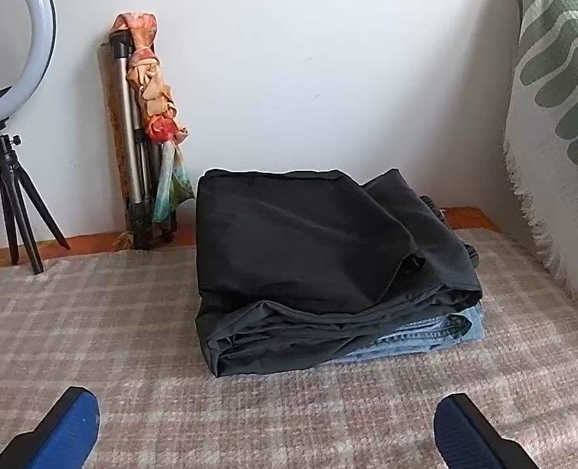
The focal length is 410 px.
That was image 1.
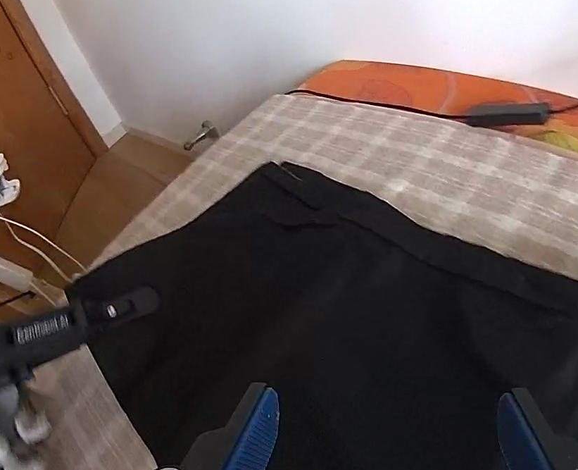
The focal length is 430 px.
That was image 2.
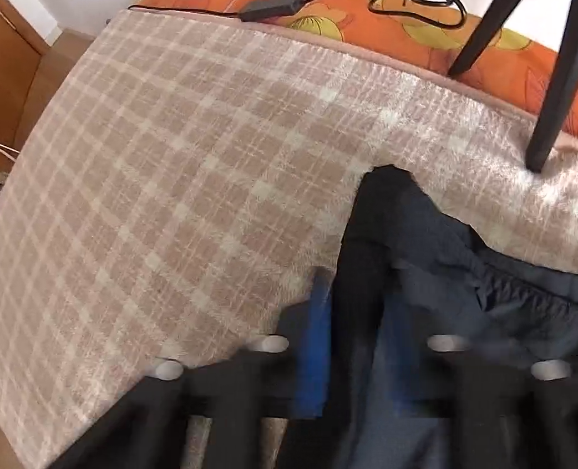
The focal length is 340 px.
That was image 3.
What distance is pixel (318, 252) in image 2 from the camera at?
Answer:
10.6in or so.
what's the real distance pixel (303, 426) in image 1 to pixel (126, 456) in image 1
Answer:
Approximately 5.3in.
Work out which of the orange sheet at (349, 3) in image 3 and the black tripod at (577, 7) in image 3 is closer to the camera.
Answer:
Looks like the black tripod.
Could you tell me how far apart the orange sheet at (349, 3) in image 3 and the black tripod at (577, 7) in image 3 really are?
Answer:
Roughly 8.2in.
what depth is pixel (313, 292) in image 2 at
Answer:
Roughly 9.8in from the viewpoint.
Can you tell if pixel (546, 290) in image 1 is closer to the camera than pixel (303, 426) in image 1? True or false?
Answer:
false
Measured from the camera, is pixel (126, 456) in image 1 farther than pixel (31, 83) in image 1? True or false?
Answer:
false
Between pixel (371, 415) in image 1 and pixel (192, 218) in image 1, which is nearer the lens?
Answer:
Closer: pixel (371, 415) in image 1
